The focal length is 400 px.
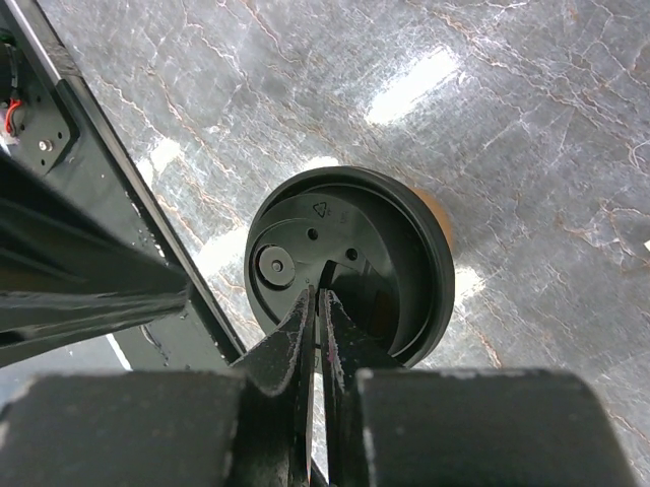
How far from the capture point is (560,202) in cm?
19.9

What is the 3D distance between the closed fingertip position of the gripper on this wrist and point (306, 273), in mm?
11

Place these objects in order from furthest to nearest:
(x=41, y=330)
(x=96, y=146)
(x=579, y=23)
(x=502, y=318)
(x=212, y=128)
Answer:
1. (x=96, y=146)
2. (x=212, y=128)
3. (x=502, y=318)
4. (x=579, y=23)
5. (x=41, y=330)

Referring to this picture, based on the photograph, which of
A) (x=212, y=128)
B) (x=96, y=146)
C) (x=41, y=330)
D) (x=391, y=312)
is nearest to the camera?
(x=41, y=330)

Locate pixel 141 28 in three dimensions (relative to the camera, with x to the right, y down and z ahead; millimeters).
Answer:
(-137, -163, 297)

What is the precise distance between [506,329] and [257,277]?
147 mm

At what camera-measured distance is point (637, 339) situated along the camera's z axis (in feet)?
0.643

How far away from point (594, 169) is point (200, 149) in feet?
0.816

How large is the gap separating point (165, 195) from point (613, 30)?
30.2 cm

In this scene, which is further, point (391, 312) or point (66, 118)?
point (66, 118)

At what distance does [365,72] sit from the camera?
0.229 meters

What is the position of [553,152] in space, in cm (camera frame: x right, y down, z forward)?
(11.4, -4.6, 19.6)

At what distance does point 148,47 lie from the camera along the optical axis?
298mm

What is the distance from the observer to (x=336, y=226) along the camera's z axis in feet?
0.456

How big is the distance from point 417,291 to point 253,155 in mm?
180

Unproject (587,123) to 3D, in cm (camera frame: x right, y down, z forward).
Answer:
(12.6, -5.8, 18.7)

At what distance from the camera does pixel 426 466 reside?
0.033 metres

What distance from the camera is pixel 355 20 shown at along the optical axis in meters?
0.225

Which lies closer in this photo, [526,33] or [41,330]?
[41,330]

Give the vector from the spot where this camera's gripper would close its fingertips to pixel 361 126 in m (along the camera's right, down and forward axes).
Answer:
(0.025, -0.091, 0.088)

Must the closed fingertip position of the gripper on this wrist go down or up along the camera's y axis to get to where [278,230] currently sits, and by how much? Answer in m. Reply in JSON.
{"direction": "up", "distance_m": 0.026}

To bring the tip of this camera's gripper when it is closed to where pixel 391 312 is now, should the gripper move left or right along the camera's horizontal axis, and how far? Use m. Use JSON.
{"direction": "right", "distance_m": 0.025}

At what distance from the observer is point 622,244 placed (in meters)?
0.191

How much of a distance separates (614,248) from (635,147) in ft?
0.157

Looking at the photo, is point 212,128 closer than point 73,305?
No

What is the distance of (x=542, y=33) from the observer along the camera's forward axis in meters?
0.188

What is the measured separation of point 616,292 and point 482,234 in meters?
0.069
